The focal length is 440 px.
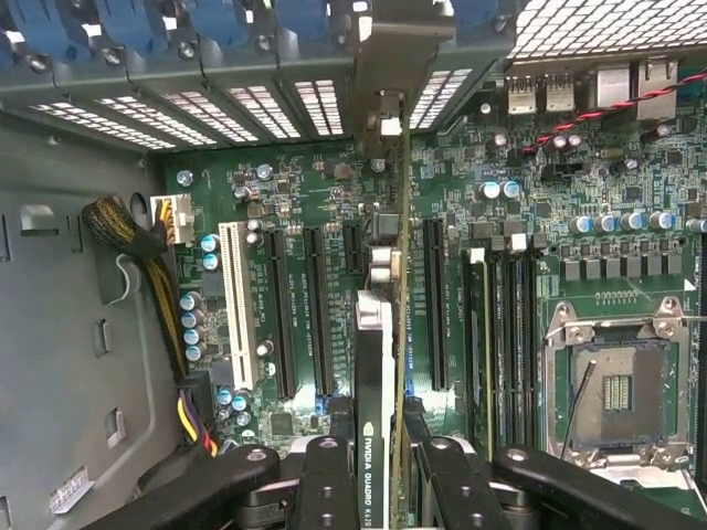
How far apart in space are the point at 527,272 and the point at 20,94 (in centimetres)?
21.6

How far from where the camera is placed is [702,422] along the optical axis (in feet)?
0.77

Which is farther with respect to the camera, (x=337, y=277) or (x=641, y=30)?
(x=337, y=277)

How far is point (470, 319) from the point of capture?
228 millimetres

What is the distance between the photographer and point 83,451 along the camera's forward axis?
0.524 ft

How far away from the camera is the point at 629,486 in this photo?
0.23 m

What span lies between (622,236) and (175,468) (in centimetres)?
24.0

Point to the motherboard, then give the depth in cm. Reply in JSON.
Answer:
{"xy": [322, 181], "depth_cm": 22.4}

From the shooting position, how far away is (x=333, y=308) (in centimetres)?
23.1

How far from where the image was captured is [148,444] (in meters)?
0.20

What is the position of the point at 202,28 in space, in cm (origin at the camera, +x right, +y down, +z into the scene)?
(-3.6, -5.9, 10.5)

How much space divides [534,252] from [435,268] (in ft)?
0.16

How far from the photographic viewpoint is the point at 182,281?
23.0cm

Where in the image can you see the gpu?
[378,352]

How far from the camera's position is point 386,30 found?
0.10 m

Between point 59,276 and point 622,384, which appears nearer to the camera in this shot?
point 59,276

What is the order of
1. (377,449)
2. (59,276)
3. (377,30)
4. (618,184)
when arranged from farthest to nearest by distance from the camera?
(618,184) → (59,276) → (377,449) → (377,30)

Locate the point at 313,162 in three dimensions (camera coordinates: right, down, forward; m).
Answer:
(-0.020, -0.055, 0.223)

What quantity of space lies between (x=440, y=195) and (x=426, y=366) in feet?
0.29
